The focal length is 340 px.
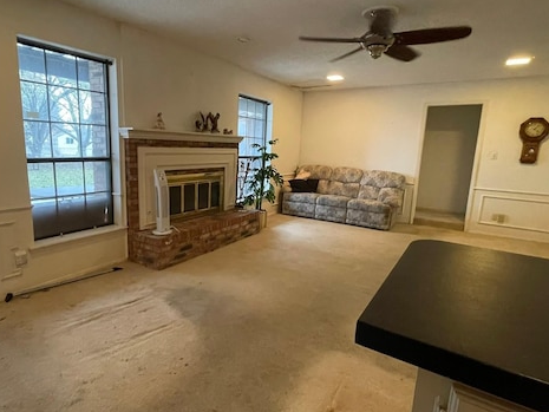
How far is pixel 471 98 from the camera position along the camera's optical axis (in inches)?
221

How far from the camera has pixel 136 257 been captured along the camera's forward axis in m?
3.58

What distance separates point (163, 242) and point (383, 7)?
2.89 metres

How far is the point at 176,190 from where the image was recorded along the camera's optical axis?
13.3 feet

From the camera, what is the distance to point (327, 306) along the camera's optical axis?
2.88 meters

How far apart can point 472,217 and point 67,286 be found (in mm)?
5931

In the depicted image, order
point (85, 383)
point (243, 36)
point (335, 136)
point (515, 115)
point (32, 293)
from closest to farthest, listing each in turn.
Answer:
1. point (85, 383)
2. point (32, 293)
3. point (243, 36)
4. point (515, 115)
5. point (335, 136)

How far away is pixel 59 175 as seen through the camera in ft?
9.82

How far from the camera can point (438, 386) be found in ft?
2.50

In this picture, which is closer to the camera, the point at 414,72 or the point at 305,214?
the point at 414,72

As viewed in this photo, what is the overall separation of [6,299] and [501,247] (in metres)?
5.80

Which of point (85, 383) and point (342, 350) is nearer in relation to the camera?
point (85, 383)

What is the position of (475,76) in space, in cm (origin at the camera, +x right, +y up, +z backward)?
(297, 194, -528)

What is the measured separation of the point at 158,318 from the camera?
250cm

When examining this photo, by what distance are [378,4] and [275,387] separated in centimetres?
288

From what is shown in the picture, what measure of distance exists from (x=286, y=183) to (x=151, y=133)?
11.6ft

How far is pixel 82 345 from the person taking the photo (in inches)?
82.6

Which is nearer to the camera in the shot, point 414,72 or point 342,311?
point 342,311

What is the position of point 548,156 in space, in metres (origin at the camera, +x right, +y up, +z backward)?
(4.00, 0.73, -5.27)

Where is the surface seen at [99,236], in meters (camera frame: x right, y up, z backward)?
(-1.78, -0.31, -3.31)

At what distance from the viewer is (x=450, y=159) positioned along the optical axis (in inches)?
285

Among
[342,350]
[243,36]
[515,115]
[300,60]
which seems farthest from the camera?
[515,115]

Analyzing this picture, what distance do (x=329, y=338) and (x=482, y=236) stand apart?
4.31 m
